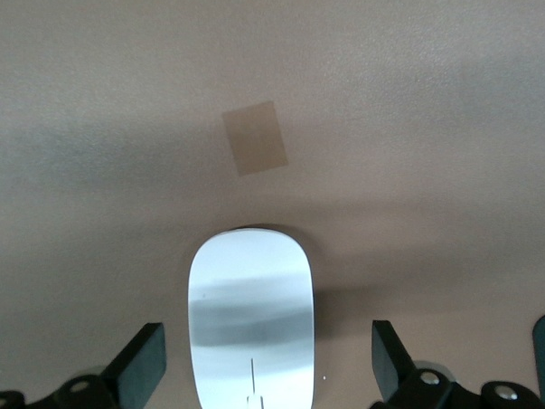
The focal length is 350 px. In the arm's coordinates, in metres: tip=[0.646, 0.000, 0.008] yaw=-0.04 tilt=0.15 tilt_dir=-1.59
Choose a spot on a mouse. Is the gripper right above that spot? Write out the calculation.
Mouse: at (251, 324)
Where the gripper would land: (270, 328)
Offset right in the image ≈ -0.008 m
Offset up in the image ≈ 0.004 m
Image right, in the arm's axes = (cos(yaw), sin(yaw)) = (cos(-0.04), sin(-0.04)) = (0.999, -0.040)
Image up, in the arm's axes = (-sin(yaw), cos(yaw)) = (0.040, 0.999)
Move = offset right × image right + offset up × image up = -0.008 × (0.999, -0.040) + 0.004 × (0.040, 0.999) = (-0.008, 0.004) m
Goal = tip + move = (0.646, 0.000) + (-0.008, 0.004) = (0.638, 0.004) m
Distance to move = √((-0.008)² + 0.004²) = 0.009 m
Lined up (within 0.02 m)? 0.009 < 0.02, so yes
